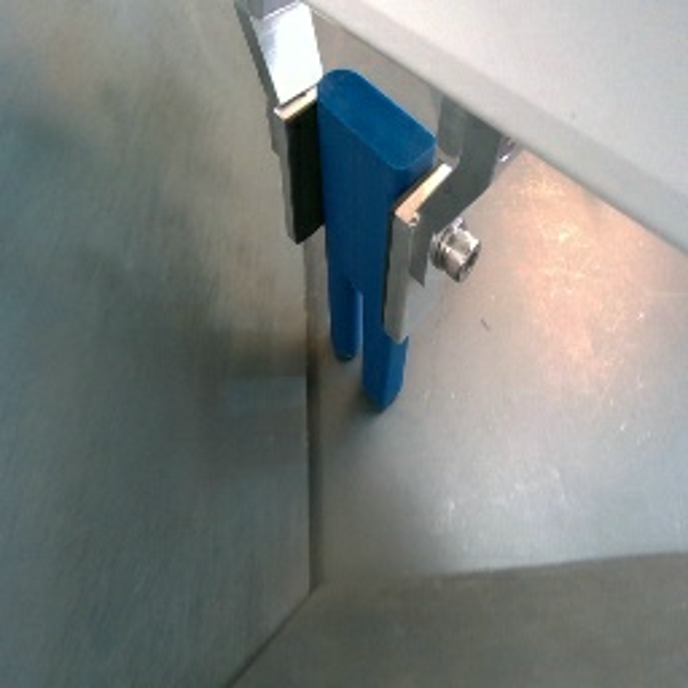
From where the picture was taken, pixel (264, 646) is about 0.135 m away.
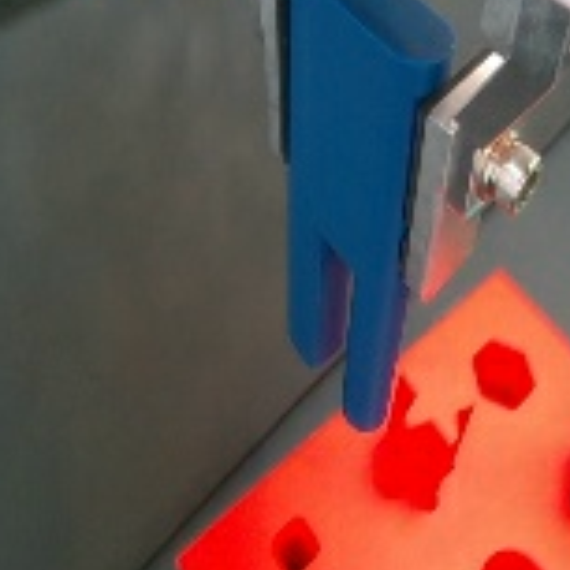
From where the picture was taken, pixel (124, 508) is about 0.306 m away.
